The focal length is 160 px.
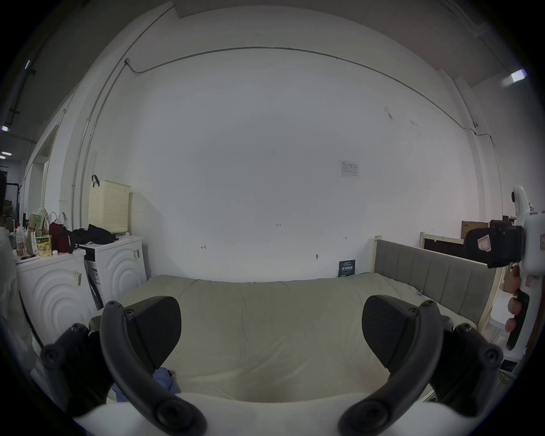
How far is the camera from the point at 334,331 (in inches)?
23.60

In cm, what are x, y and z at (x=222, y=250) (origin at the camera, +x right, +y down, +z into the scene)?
(-42.4, 26.7, 129.3)

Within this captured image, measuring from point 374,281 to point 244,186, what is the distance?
1.31m

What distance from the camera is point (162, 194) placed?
1258 mm

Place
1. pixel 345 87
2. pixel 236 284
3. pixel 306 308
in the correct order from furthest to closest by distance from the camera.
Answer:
pixel 345 87 > pixel 236 284 > pixel 306 308

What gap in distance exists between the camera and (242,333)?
1.977 feet

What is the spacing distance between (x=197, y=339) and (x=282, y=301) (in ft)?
1.83

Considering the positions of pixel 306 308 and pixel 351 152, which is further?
pixel 351 152

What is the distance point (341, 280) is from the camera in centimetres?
119.1

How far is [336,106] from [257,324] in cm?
196.7

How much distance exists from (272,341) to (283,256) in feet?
2.61

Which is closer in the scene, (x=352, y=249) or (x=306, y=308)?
(x=306, y=308)

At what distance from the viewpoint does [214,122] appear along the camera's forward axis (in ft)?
4.17

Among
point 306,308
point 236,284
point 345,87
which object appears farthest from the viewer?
point 345,87

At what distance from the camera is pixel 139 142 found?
1.22 m

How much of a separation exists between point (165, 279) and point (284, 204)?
46.29 inches

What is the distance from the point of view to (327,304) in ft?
2.80

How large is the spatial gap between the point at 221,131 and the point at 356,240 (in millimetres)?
1604

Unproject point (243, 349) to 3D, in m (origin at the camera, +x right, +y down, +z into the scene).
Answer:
(-0.118, 0.526, 0.503)

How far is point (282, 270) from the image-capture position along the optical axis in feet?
4.34

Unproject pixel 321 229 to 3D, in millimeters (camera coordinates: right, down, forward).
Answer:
(420, 93, 1348)

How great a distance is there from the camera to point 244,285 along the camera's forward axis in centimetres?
116.6
